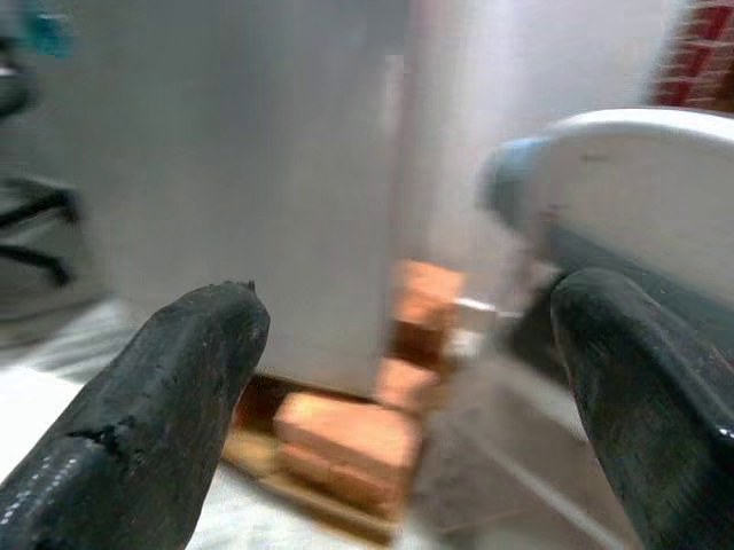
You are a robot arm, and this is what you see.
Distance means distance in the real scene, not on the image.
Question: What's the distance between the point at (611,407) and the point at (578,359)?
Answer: around 0.012 m

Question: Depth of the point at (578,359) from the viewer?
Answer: around 0.086 m

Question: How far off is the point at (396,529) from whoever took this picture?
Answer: around 0.806 m

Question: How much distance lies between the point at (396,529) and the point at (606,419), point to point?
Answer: around 0.848 m

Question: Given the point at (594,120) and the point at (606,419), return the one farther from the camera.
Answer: the point at (594,120)

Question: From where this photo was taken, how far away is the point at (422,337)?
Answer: around 0.907 m

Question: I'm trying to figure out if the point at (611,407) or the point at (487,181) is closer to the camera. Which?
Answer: the point at (611,407)

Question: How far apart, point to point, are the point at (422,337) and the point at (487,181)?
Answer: around 0.410 m

